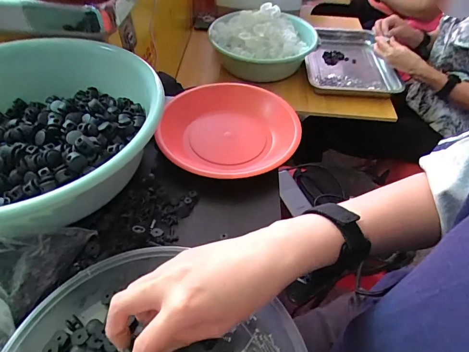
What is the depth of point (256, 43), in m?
0.905
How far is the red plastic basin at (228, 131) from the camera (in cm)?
46.4
